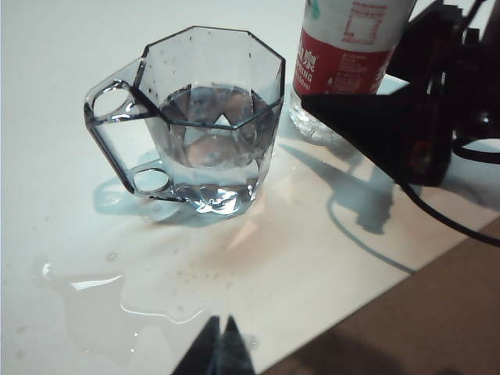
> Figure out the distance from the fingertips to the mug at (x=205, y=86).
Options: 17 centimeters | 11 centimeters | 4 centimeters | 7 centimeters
17 centimeters
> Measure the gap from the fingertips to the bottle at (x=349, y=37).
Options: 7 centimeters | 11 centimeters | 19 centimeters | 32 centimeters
19 centimeters
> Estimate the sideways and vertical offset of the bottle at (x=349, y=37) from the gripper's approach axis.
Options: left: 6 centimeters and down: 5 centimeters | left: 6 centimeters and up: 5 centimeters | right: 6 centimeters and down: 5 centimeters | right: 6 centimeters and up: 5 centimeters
right: 6 centimeters and up: 5 centimeters
